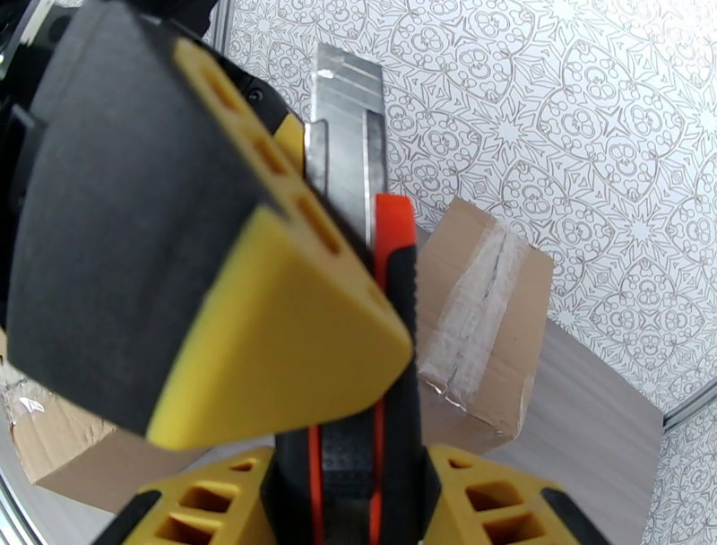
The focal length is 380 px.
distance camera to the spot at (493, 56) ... 422mm
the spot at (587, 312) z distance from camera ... 530mm
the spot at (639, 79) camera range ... 311mm
